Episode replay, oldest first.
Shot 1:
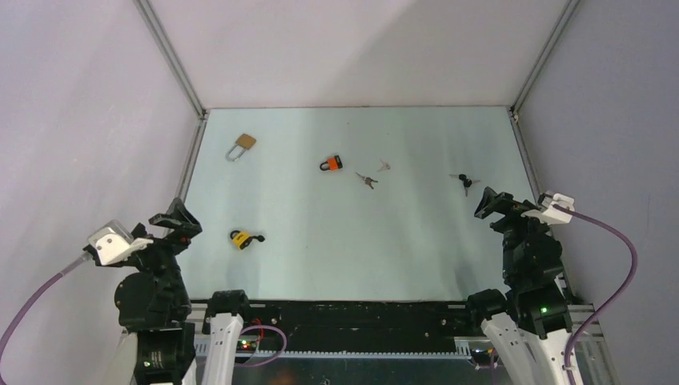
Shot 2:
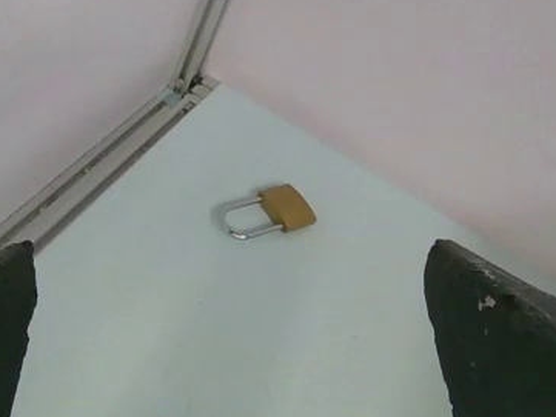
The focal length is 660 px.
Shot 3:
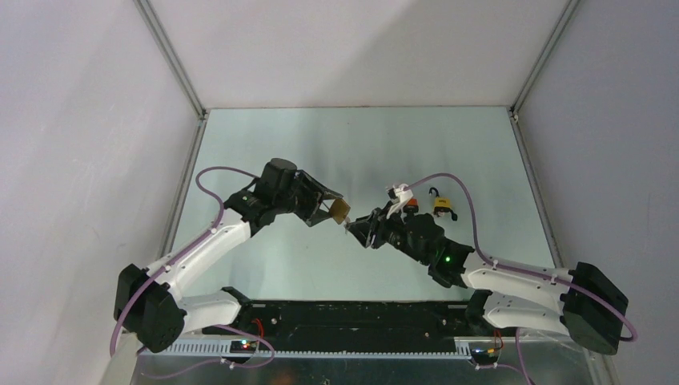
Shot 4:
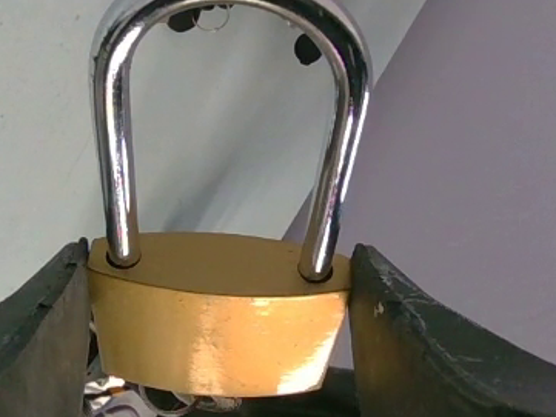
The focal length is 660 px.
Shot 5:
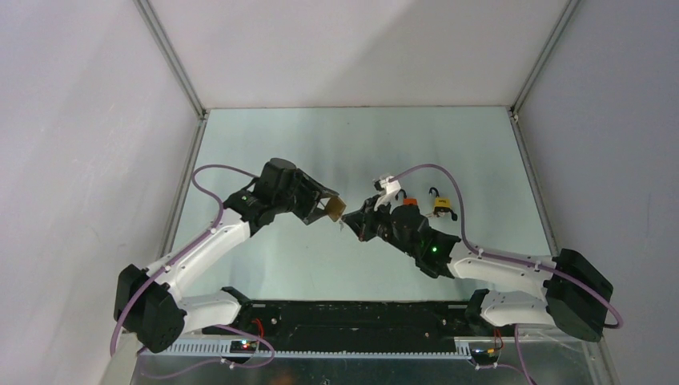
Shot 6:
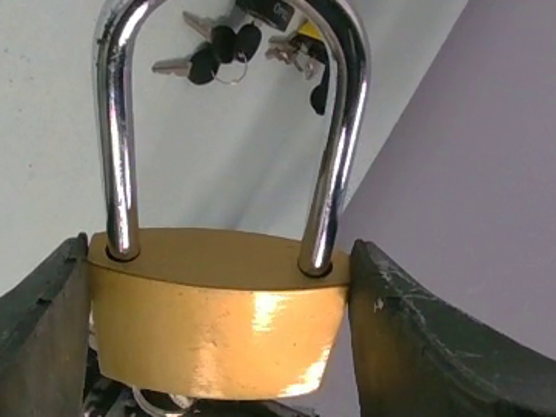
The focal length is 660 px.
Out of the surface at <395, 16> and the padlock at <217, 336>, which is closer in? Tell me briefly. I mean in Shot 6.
Going with the padlock at <217, 336>.
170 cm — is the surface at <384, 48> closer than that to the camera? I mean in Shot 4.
yes
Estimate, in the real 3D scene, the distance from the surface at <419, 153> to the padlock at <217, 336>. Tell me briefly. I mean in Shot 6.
Roughly 70.3 cm.
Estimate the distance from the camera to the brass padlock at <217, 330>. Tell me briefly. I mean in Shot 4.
Estimated at 13.2 cm.
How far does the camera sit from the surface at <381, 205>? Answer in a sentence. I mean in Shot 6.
The depth is 82.3 cm.
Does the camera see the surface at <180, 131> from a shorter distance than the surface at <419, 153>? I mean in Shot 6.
yes
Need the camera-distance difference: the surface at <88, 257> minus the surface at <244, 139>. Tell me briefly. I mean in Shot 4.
Something like -42.2 cm.
